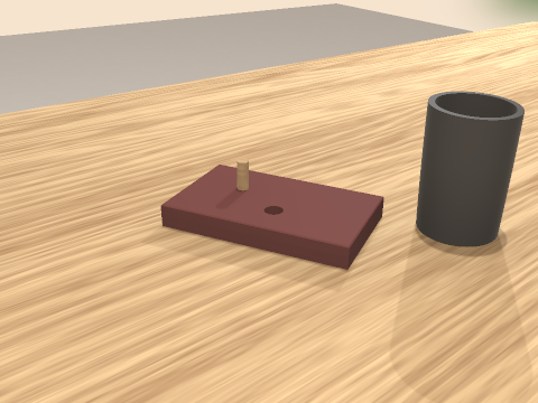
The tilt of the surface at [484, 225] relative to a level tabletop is 88°.
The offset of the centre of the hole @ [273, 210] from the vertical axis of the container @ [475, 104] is 8.0 centimeters.
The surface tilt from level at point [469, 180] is 89°.
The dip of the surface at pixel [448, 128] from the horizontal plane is 90°.
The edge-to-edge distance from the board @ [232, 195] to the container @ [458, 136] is 1.5 centimeters.
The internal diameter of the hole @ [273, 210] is 0.8 centimeters.
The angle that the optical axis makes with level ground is 26°.
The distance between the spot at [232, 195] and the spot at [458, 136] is 9.8 centimeters.
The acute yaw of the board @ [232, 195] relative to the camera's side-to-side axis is 25°.
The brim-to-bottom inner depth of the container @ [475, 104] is 4.9 centimeters.
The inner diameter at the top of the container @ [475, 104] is 3.2 centimeters.
